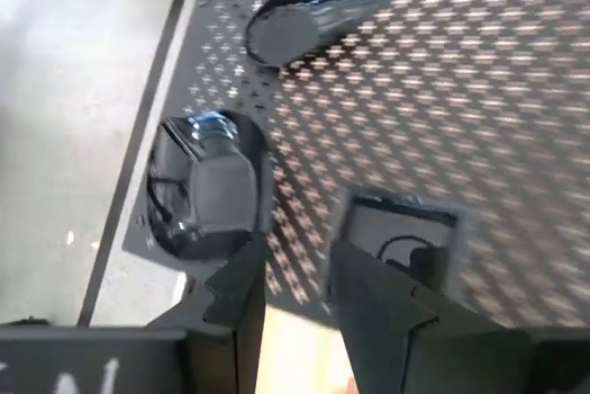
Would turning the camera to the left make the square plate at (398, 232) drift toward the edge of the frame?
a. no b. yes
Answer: b
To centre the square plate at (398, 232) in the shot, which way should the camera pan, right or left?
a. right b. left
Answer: a
